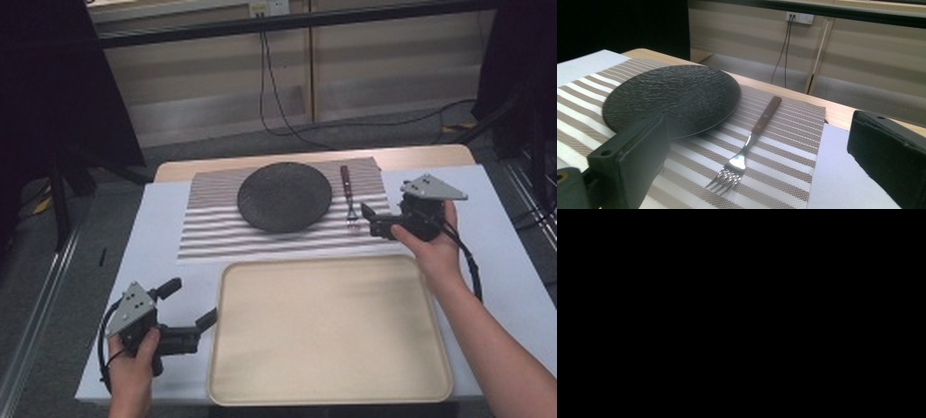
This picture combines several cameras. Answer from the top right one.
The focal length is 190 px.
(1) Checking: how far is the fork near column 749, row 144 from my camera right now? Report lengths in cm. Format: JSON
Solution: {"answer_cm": 25.0}
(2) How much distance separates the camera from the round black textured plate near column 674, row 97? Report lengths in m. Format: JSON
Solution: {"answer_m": 0.317}
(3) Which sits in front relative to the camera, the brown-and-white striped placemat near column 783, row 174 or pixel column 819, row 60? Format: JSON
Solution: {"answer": "brown-and-white striped placemat near column 783, row 174"}
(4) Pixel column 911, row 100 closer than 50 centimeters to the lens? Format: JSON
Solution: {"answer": false}
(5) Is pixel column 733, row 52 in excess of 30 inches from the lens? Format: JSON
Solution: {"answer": true}
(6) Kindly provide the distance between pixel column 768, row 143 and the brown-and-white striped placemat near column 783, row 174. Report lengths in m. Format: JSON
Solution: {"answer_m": 0.049}
